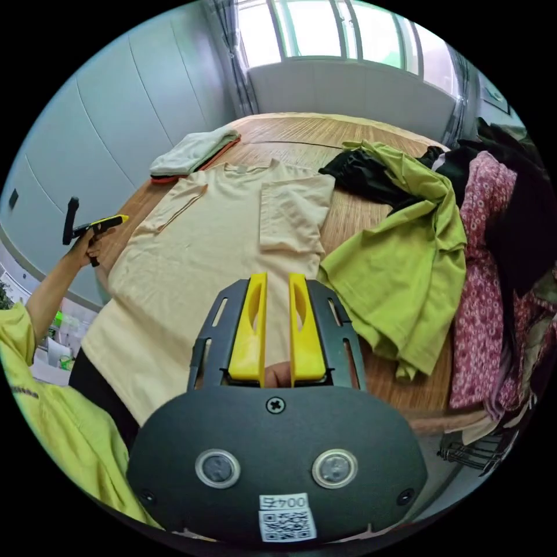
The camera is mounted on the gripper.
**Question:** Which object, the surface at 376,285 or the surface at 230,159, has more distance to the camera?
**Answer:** surface at 230,159

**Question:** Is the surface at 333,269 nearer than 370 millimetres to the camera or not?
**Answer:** Yes

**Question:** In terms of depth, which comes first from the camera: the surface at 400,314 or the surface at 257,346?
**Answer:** surface at 257,346

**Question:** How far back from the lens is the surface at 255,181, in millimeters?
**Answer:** 401

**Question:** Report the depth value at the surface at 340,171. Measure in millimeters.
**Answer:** 352

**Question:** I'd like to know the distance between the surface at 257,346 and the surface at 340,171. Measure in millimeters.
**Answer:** 460

